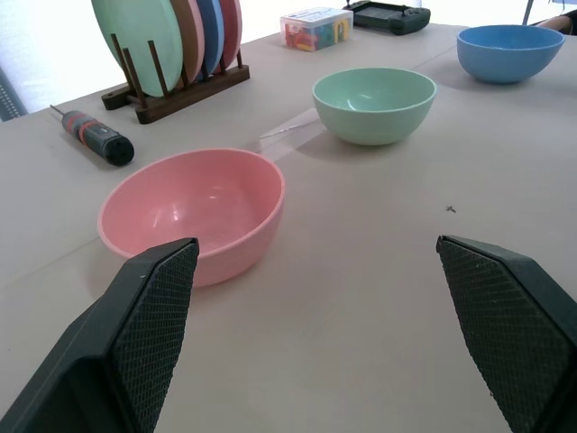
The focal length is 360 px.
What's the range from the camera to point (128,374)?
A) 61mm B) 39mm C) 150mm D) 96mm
A)
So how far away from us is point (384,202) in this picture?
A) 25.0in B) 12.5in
B)
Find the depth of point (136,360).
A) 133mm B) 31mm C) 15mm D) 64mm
D)
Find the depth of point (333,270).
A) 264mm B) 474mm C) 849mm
A)
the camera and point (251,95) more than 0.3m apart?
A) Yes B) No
A)
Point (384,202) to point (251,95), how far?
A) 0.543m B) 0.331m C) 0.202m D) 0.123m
B)
